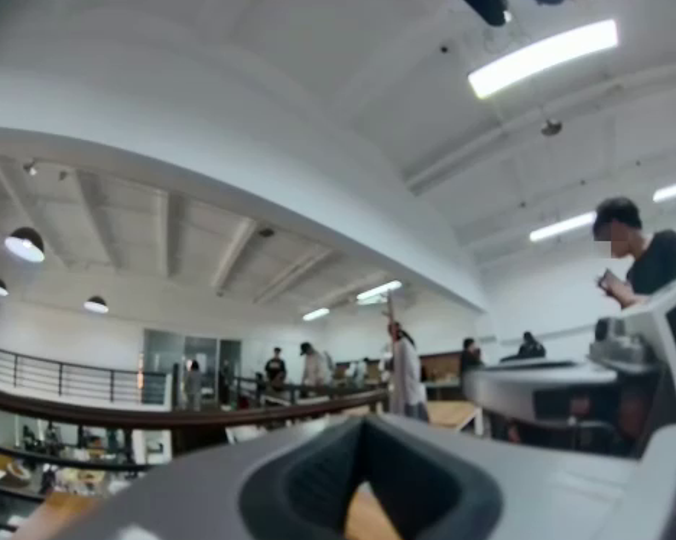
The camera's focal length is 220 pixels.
Tell me the distance between the camera and the surface at (176, 392). Measure in m. Format: JSON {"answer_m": 4.03}
How far off is the surface at (233, 430) from whoever took this picture? Measure in m. Format: JSON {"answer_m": 3.42}
Camera-to-surface at (340, 324) range? Measure in m. Format: JSON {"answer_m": 6.50}
